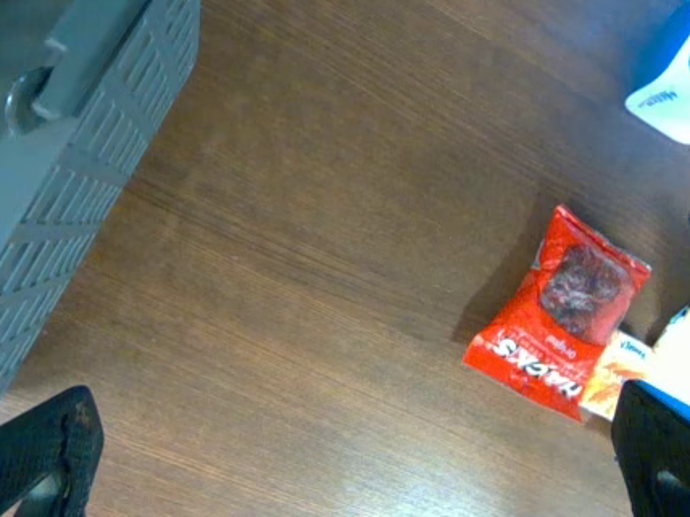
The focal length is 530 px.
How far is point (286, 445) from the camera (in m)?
0.433
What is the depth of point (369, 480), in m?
0.446
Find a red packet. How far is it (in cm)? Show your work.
Pixel: (537, 350)
Opposite edges: (519, 392), (603, 236)
Apparent span = sqrt((603 - 519)**2 + (392 - 236)**2) = 177 px
True span ~ 15.9 cm
Depth = focal length * true span / apparent span = 530 * 15.9 / 177 = 47.6 cm
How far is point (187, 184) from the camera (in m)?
0.425
